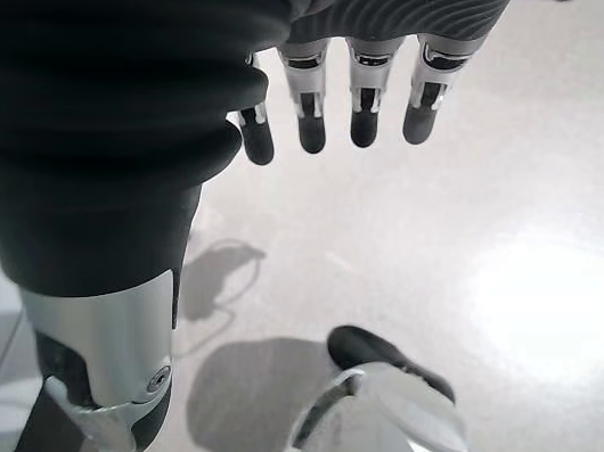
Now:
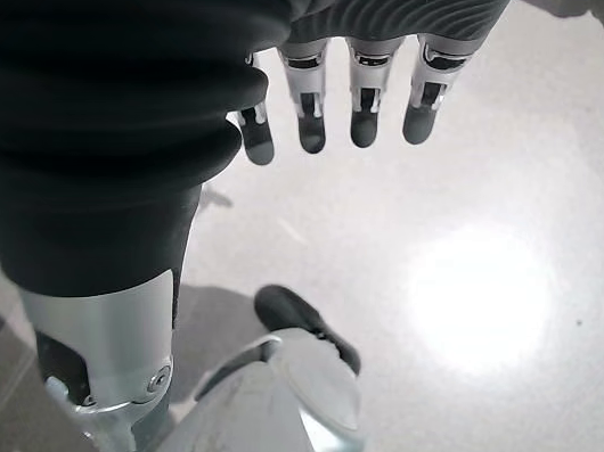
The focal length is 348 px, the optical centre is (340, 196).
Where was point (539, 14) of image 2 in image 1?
[543, 3]
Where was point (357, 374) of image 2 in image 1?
[453, 401]
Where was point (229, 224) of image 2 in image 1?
[288, 273]
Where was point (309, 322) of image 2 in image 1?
[389, 358]
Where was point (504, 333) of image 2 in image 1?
[601, 331]
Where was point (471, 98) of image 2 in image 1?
[496, 98]
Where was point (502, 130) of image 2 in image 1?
[537, 121]
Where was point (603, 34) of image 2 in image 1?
out of view
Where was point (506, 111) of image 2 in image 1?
[536, 101]
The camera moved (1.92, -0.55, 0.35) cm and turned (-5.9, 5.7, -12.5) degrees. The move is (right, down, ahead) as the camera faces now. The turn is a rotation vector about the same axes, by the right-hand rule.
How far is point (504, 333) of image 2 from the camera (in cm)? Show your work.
Same point in image 1: (601, 331)
Lens distortion: small
Corrected for the turn = (601, 331) rotated by (5.9, -5.7, 12.5) degrees = (515, 329)
Disparity in x = 515 − 504 = 11 px
Pixels from centre = 515 − 340 = 175 px
Depth = (focal length × move right − pixels from centre × move ahead) / disparity = (348 × 1.92 − 175 × 0.35) / 11 = (668.16 − 61.25) / 11 = 606.91 / 11 = 55.2 cm
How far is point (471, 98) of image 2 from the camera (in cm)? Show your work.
Same point in image 1: (496, 98)
Lens distortion: small
Corrected for the turn = (496, 98) rotated by (5.9, -5.7, 12.5) degrees = (481, 96)
Disparity in x = 481 − 471 = 10 px
Pixels from centre = 481 − 340 = 141 px
Depth = (focal length × move right − pixels from centre × move ahead) / disparity = (348 × 1.92 − 141 × 0.35) / 10 = (668.16 − 49.35) / 10 = 618.81 / 10 = 61.9 cm
